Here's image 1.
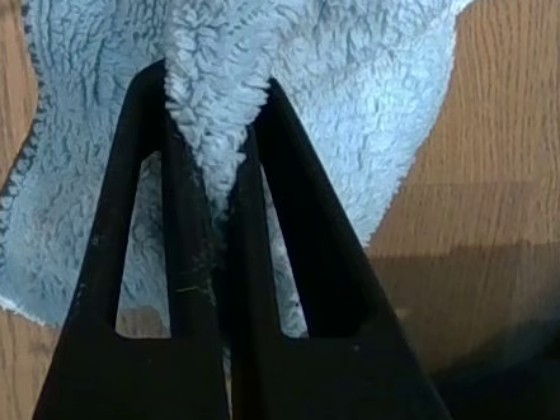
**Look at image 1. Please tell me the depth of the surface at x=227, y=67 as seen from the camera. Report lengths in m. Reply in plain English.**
The surface at x=227, y=67 is at a depth of 0.110 m.

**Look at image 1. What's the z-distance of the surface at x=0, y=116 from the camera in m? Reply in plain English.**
The distance between the camera and the surface at x=0, y=116 comes out to 0.472 m.

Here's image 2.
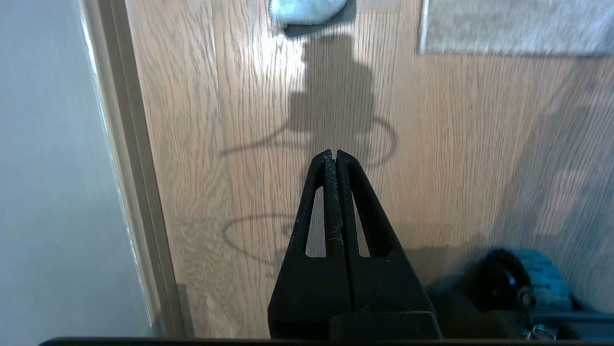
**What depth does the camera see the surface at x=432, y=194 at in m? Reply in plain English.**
The depth at the surface at x=432, y=194 is 0.516 m.

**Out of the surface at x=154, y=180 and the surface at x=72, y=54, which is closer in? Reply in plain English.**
The nearer to the camera, of the surface at x=154, y=180 and the surface at x=72, y=54, is the surface at x=72, y=54.

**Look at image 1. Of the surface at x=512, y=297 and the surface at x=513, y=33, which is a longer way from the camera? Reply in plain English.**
Of the surface at x=512, y=297 and the surface at x=513, y=33, the one with the larger depth is the surface at x=512, y=297.

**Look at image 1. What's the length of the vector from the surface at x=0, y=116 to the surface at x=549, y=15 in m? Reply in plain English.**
The real-world distance between the surface at x=0, y=116 and the surface at x=549, y=15 is approximately 0.321 m.

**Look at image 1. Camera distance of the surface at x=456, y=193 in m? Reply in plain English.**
The depth at the surface at x=456, y=193 is 0.548 m.

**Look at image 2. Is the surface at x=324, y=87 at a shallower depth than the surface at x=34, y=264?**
no

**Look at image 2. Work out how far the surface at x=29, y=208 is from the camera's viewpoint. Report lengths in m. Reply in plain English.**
The surface at x=29, y=208 appears at a camera distance of 0.298 m.

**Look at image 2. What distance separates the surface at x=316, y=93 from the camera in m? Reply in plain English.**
Along the camera's viewing axis, the surface at x=316, y=93 is 0.458 m out.

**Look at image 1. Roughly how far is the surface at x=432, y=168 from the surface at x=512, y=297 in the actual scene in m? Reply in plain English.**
Taking depth into account, the surface at x=432, y=168 and the surface at x=512, y=297 are 0.118 m apart.

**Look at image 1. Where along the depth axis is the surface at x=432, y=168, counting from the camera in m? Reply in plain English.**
In camera coordinates, the surface at x=432, y=168 has a depth of 0.535 m.

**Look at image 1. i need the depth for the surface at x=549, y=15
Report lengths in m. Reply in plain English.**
The surface at x=549, y=15 sits 0.497 m from the camera.

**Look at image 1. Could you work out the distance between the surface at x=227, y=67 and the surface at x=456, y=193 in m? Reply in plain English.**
The actual distance between the surface at x=227, y=67 and the surface at x=456, y=193 is close to 0.452 m.

